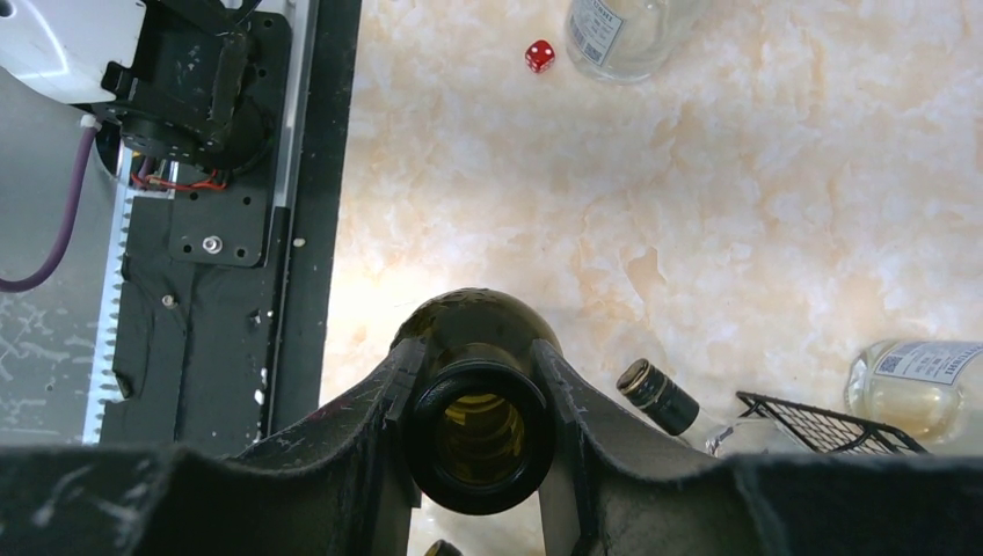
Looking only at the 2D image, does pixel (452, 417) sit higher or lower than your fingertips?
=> Lower.
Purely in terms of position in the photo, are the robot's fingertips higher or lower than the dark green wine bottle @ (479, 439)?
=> Higher.
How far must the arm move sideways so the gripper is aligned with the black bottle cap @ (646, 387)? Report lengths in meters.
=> Right 0.104 m.
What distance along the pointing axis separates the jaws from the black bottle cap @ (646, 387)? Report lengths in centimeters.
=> 7.5 cm.
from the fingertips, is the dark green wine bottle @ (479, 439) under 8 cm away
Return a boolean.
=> True
